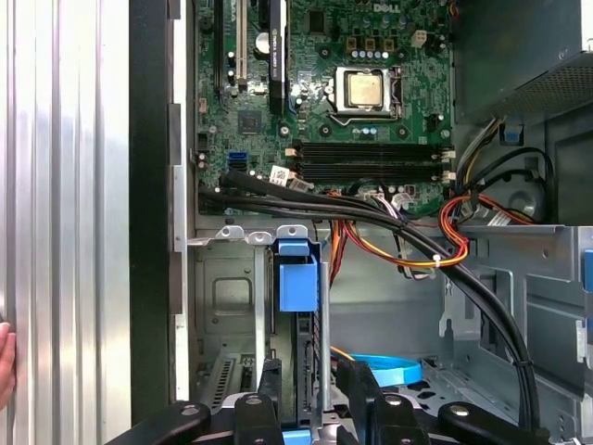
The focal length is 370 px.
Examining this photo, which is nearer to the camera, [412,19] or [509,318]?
[509,318]

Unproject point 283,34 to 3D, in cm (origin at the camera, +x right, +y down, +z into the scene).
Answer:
(-1.0, -14.4, 27.3)

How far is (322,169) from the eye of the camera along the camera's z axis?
1.106ft

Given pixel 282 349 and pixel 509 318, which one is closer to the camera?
pixel 282 349

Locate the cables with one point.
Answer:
[442,252]

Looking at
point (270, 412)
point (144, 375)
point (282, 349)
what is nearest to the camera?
point (270, 412)

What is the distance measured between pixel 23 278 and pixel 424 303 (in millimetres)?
385

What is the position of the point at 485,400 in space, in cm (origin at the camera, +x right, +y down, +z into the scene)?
(15.0, 13.7, 28.7)

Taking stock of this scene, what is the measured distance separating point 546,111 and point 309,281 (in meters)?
0.289

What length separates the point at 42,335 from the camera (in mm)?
337

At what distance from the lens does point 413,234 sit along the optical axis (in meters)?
0.285

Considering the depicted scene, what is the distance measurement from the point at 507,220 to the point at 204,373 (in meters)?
0.300

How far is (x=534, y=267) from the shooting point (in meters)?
0.248

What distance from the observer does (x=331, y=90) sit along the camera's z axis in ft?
1.128

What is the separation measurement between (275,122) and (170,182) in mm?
178

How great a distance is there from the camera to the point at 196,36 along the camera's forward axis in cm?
33.5

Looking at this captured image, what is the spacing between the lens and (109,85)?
34.5 centimetres

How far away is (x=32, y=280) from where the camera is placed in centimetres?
33.7

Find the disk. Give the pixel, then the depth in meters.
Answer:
(296,282), 0.201 meters
